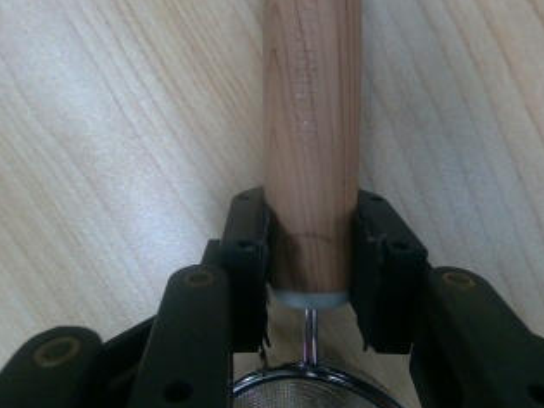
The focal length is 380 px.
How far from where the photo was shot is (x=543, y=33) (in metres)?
0.111

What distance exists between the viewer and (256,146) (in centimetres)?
11.2

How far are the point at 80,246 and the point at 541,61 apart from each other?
0.489 feet

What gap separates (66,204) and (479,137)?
0.126 m

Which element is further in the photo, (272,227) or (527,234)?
(527,234)

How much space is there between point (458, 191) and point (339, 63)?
0.062 metres

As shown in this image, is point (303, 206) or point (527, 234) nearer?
point (303, 206)

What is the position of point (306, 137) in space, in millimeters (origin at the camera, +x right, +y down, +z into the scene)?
(8, -15, 83)

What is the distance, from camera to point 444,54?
111 millimetres

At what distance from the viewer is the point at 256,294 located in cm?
7.7

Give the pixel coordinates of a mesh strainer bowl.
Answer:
(309, 391)

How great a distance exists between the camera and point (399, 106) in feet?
0.368

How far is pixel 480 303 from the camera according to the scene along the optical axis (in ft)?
0.210

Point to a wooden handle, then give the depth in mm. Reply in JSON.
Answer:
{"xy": [311, 127], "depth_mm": 83}

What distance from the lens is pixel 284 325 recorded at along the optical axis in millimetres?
99

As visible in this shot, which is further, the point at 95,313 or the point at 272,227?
the point at 95,313

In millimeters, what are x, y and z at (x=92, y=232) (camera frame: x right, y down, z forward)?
(-54, 9, 112)

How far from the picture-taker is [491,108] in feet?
0.372

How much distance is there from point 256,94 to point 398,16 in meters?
0.047
